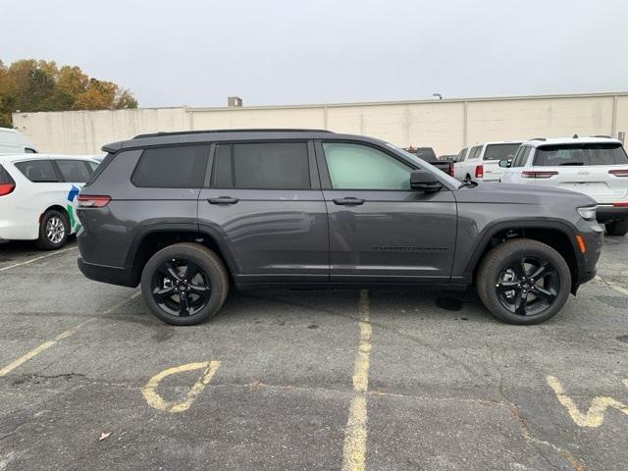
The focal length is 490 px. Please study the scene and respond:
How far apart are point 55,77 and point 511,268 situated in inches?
3378

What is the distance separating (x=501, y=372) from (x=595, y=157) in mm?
5808

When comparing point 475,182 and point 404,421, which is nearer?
point 404,421

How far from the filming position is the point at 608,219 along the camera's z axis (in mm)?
7809

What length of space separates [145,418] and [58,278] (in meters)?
4.46

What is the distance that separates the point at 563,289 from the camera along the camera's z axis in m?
4.39

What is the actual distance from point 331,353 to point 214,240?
5.00ft

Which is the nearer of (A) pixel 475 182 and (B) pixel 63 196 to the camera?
(A) pixel 475 182

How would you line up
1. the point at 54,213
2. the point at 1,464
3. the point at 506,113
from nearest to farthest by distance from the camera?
the point at 1,464, the point at 54,213, the point at 506,113

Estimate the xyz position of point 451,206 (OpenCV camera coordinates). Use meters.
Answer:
(1.22, -0.26, 4.34)

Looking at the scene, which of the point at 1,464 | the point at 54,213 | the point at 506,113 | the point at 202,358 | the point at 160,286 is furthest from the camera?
the point at 506,113

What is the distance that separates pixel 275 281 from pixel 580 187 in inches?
229

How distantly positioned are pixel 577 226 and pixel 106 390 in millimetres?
4083

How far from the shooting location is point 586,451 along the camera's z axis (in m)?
2.64

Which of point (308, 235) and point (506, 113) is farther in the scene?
point (506, 113)

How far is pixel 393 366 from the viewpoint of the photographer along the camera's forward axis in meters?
3.72

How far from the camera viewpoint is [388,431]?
2863 millimetres

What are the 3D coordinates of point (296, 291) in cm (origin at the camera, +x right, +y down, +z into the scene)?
(-20, 66, 571)

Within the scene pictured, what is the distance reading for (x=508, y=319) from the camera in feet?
14.7

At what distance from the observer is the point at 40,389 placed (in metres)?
3.48

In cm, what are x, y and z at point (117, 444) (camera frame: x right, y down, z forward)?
(-112, 119, 279)

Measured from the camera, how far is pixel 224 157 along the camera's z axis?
15.1 ft

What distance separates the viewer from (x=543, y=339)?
13.8ft
